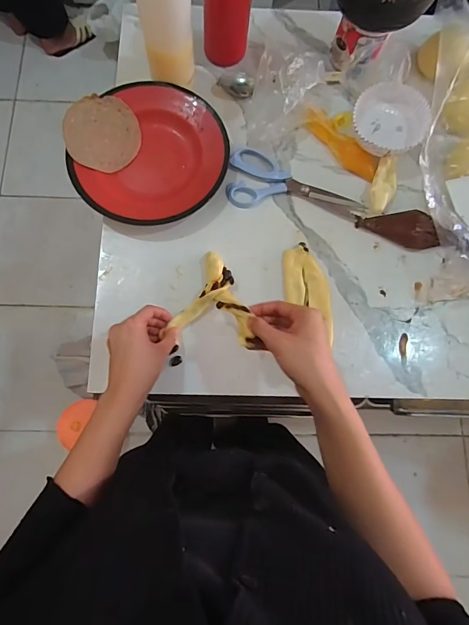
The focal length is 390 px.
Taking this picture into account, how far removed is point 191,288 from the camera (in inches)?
20.11

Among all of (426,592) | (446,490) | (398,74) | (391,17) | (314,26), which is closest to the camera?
(426,592)

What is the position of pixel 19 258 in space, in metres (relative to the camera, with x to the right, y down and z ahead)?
(-0.747, -0.190, 1.319)

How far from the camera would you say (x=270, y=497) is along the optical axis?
0.319m

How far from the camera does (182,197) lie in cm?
52.6

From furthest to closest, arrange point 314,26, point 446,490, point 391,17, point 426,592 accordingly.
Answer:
point 446,490 > point 314,26 > point 391,17 > point 426,592

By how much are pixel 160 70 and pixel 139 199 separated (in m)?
0.187

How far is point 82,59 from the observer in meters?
1.505

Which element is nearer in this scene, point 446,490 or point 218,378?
point 218,378

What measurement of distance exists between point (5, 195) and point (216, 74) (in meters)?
1.159

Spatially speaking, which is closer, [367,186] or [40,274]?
[367,186]

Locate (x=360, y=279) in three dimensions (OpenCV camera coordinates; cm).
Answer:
(16.8, -4.5, 53.0)

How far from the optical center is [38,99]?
151.0 centimetres

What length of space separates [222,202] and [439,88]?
1.090 feet

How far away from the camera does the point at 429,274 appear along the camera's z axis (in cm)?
53.5

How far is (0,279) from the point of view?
1326 millimetres

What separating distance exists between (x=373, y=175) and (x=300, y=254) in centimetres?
16.0

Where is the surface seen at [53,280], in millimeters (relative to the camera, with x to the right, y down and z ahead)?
(-638, -114, 1348)

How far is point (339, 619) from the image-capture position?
8.52 inches

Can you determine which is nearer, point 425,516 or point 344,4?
point 344,4

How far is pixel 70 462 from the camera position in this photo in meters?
0.386

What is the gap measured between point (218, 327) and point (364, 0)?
448 mm

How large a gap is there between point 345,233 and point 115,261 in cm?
31.6
